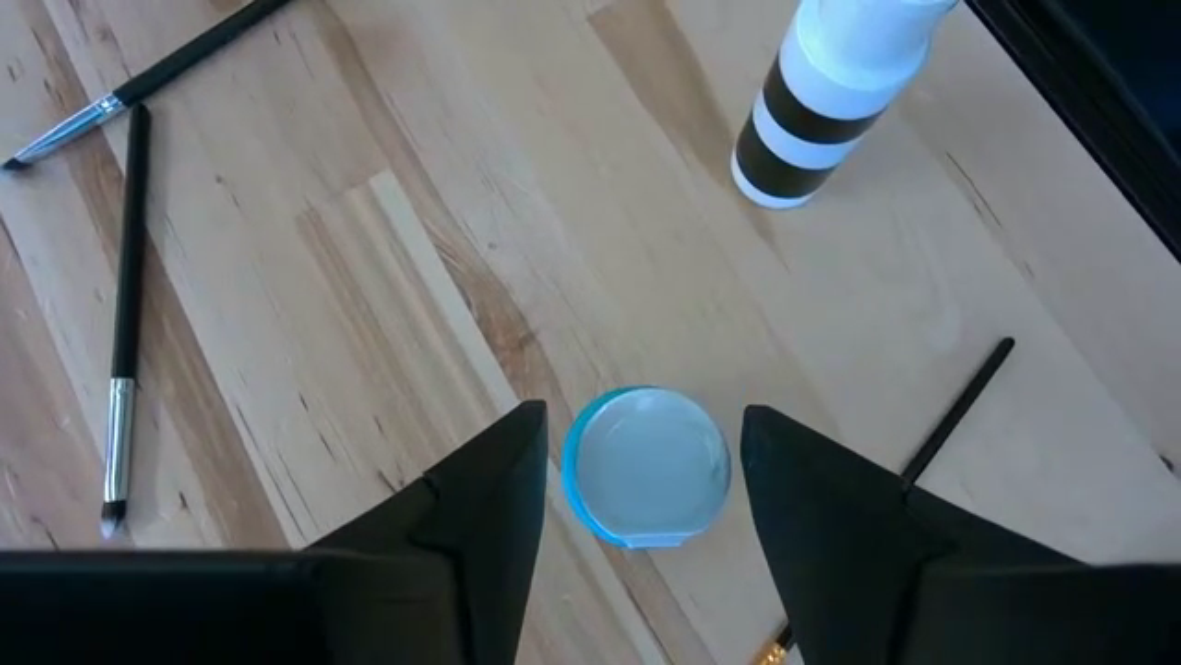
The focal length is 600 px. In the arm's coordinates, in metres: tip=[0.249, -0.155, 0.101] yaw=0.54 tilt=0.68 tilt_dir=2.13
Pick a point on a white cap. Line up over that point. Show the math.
White cap: at (643, 468)
Going straight down, the gripper lands at: (650, 441)
Gap right in the picture ≈ -0.001 m
Gap up in the picture ≈ -0.006 m
Picture right, in the arm's axes = (cos(yaw), sin(yaw)) = (cos(0.54), sin(0.54)) = (0.858, 0.514)
Picture up, in the arm's axes = (-sin(yaw), cos(yaw)) = (-0.514, 0.858)
Move = gap right * picture right + gap up * picture up = -0.001 * (0.858, 0.514) + (-0.006) * (-0.514, 0.858) = (0.002, -0.006) m
Goal = tip + move = (0.249, -0.155) + (0.002, -0.006) = (0.251, -0.161) m
Length of the move = sqrt(0.002^2 + (-0.006)^2) = 0.006 m
Lined up before moving (within 0.02 m)? 0.006 < 0.02, so yes
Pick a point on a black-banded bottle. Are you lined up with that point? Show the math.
Black-banded bottle: at (823, 102)
Going straight down, the gripper lands at: (650, 441)
Gap right in the picture ≈ 0.049 m
Gap up in the picture ≈ 0.090 m
Picture right, in the arm's axes = (cos(yaw), sin(yaw)) = (cos(0.54), sin(0.54)) = (0.858, 0.514)
Picture up, in the arm's axes = (-sin(yaw), cos(yaw)) = (-0.514, 0.858)
Move = gap right * picture right + gap up * picture up = 0.049 * (0.858, 0.514) + 0.090 * (-0.514, 0.858) = (-0.004, 0.102) m
Goal = tip + move = (0.249, -0.155) + (-0.004, 0.102) = (0.245, -0.053) m
Length of the move = sqrt((-0.004)^2 + 0.102^2) = 0.102 m
Lined up (within 0.02 m)? 0.102 >= 0.02, so no
